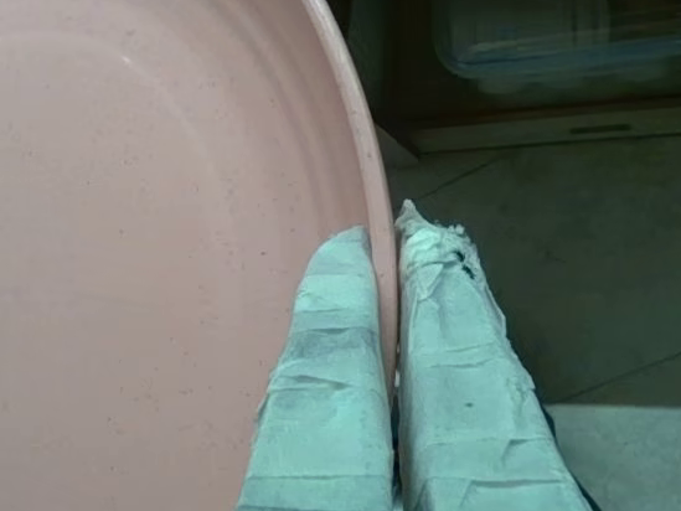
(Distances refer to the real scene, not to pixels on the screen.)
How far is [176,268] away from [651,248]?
0.975 m

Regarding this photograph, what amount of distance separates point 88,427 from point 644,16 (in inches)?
30.46

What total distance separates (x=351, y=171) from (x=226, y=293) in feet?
0.141

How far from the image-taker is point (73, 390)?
183mm

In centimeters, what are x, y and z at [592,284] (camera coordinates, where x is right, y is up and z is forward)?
(33.3, -4.0, 106.5)

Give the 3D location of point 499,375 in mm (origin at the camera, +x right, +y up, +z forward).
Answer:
(21, -16, 105)

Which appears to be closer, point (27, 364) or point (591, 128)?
point (27, 364)

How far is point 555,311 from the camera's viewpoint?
3.533 ft

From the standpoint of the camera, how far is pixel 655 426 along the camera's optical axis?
1.015m

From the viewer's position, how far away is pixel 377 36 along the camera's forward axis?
1.013 meters

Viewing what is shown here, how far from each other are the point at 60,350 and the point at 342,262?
0.086 metres

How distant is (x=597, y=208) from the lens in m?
1.072

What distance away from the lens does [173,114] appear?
0.570 feet

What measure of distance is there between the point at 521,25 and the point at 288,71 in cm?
73.6

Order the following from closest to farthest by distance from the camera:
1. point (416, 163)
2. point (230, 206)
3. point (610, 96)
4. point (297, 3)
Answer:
point (297, 3) < point (230, 206) < point (610, 96) < point (416, 163)

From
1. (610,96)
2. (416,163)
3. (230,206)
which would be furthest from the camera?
(416,163)

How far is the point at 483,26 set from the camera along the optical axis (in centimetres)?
84.6

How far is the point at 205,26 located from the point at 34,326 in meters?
0.080

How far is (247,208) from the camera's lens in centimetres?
16.7

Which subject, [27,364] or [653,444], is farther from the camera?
[653,444]

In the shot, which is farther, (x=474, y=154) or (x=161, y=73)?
(x=474, y=154)

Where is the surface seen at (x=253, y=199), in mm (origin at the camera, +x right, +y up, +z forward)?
(-18, 12, 167)

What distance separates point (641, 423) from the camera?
102.0cm
